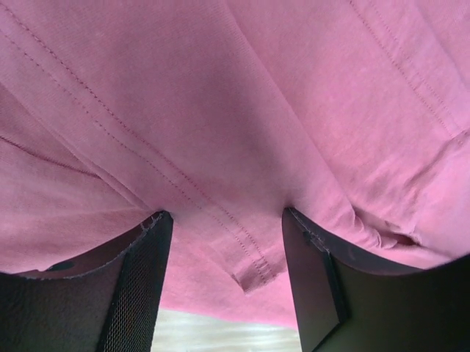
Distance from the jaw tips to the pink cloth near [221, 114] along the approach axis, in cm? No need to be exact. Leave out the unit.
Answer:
2
